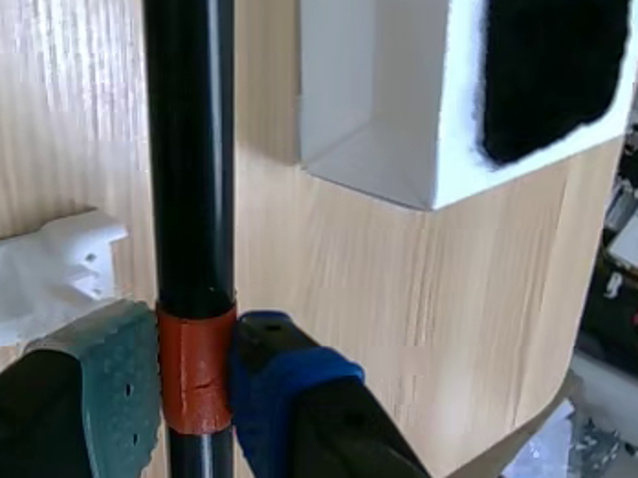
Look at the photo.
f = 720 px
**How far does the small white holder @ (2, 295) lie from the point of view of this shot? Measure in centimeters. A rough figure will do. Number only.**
24

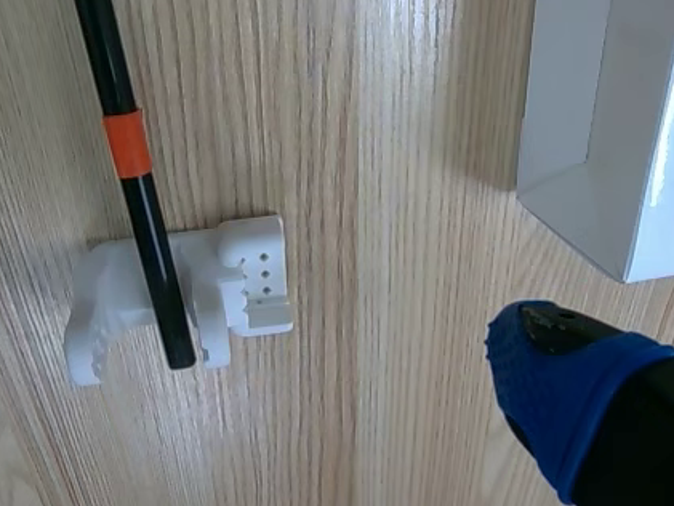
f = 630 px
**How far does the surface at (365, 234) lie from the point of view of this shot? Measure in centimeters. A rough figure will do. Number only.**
27

